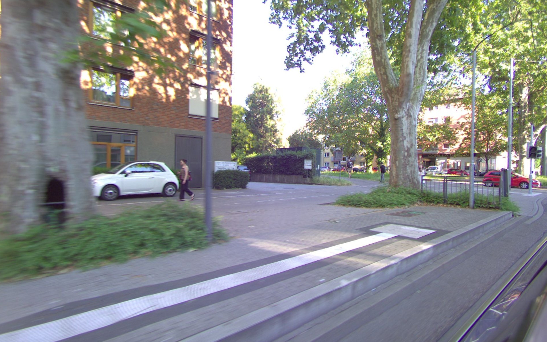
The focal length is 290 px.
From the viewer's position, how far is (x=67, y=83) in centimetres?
369

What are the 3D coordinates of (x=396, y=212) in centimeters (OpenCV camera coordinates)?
(324, 105, 756)

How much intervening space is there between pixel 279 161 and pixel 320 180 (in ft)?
15.2

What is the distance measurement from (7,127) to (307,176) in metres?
21.1

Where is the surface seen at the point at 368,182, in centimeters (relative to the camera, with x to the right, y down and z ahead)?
(794, 89, 2397)

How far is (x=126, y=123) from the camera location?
14.4 metres

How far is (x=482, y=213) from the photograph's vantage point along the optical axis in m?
7.30

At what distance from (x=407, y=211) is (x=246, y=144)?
3611cm

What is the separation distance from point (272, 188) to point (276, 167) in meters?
9.61

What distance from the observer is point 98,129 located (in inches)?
541

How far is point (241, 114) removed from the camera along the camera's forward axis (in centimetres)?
4523

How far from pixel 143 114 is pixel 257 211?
979cm

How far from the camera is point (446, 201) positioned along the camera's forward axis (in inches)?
365

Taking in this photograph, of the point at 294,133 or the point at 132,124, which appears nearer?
the point at 132,124

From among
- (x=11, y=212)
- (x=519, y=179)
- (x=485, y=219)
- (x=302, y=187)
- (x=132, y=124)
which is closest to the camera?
(x=11, y=212)

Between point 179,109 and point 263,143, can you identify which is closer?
point 179,109

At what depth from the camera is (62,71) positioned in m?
3.63

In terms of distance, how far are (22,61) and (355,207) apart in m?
8.12

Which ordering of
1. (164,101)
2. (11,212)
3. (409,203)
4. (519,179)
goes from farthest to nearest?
1. (519,179)
2. (164,101)
3. (409,203)
4. (11,212)

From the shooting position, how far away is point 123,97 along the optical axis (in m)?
14.6

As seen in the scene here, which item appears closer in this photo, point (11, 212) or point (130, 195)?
point (11, 212)

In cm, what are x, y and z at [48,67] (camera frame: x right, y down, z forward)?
(-284, -126, 354)

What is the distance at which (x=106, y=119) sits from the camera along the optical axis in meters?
13.8
